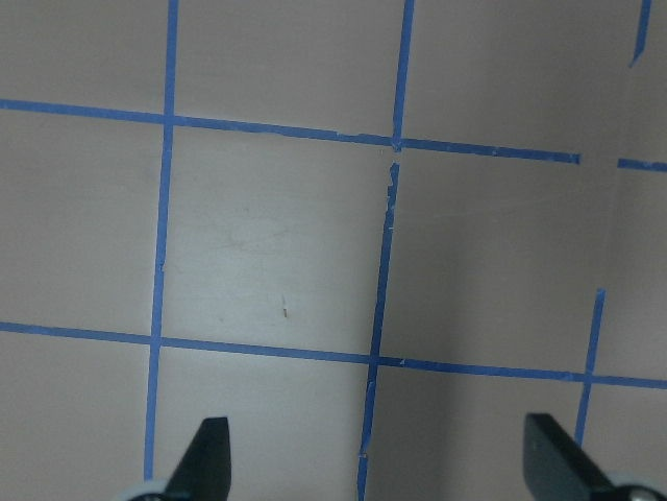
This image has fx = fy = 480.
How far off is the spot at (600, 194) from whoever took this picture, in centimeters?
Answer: 51.2
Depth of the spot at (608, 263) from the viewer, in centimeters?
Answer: 52.0
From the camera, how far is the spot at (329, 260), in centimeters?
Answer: 51.7
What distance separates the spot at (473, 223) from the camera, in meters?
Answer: 0.514
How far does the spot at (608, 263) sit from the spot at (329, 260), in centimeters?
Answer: 30.0
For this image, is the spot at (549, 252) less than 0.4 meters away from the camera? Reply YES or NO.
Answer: NO.
